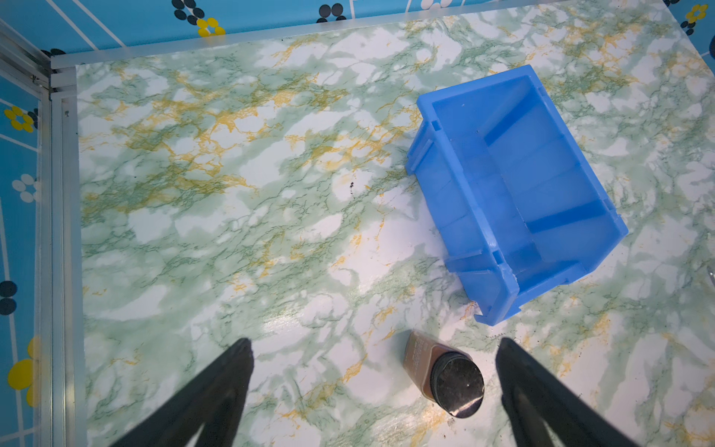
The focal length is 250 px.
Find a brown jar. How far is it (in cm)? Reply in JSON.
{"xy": [445, 374], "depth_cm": 20.6}
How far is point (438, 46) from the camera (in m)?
0.434
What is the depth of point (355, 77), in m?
0.393
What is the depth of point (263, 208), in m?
0.322
